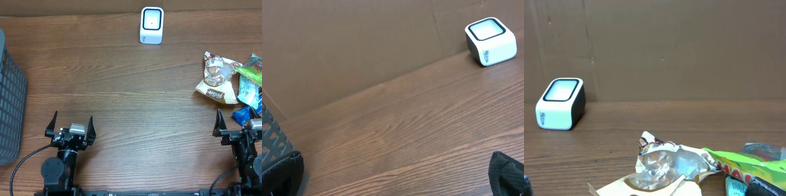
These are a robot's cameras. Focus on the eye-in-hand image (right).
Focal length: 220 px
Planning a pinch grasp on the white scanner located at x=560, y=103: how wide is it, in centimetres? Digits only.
11.5

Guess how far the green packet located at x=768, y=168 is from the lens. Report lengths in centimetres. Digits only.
26.6

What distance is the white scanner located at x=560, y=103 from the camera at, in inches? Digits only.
19.7

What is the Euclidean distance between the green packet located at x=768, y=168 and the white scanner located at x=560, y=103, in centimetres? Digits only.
41.8

